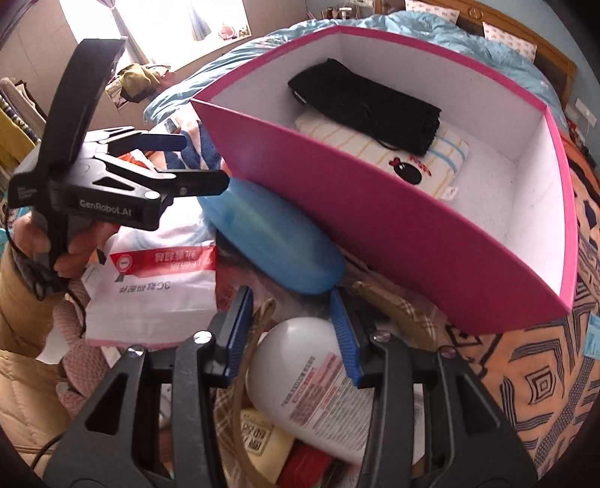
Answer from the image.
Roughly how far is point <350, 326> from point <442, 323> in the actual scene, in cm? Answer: About 11.2 cm.
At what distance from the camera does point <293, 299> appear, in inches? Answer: About 6.0 in.
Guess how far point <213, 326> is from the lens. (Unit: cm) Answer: About 8.6 cm.
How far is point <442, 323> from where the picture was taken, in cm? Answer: About 13.9 cm.
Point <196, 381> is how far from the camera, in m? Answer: About 0.054 m.
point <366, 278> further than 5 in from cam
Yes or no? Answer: Yes.
